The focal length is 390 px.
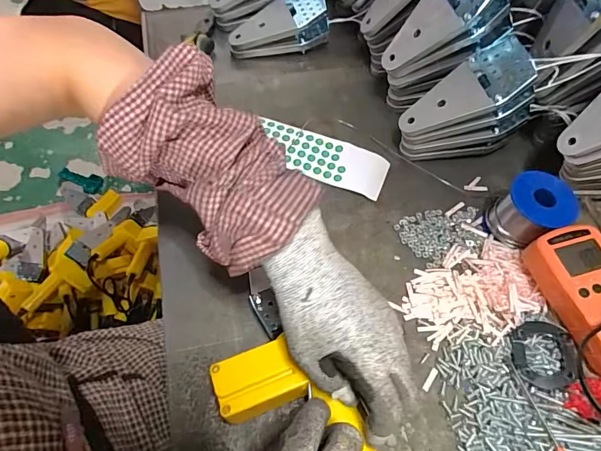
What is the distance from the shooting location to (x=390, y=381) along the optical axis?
26.1 centimetres

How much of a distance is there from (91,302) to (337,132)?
2.909ft

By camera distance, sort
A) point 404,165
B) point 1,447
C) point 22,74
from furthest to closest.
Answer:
point 404,165
point 22,74
point 1,447

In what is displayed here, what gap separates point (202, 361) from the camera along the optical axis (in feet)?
1.198

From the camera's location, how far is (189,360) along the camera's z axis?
36.4cm

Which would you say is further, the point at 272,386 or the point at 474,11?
the point at 474,11

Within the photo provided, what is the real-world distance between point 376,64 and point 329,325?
40.7 centimetres

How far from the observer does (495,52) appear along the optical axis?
16.63 inches

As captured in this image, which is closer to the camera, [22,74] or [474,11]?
[22,74]

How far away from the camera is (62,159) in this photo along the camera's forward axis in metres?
1.407

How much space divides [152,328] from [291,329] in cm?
39.8

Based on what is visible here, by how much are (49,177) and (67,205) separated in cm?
15.3

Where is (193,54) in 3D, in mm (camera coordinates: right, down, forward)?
(-76, -121, 279)

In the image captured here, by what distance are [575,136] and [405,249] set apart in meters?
0.207

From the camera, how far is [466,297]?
1.277 feet

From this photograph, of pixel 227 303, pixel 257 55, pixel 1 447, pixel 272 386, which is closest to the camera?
pixel 1 447

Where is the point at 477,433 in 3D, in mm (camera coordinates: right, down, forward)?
(154, 181, 342)

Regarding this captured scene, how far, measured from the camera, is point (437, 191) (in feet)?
1.508

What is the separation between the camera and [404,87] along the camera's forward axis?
48.6cm

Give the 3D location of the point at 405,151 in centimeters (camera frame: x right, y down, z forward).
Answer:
(12.6, -8.9, 47.4)

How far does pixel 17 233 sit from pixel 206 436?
1.085 m

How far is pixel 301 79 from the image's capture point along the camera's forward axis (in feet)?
1.765
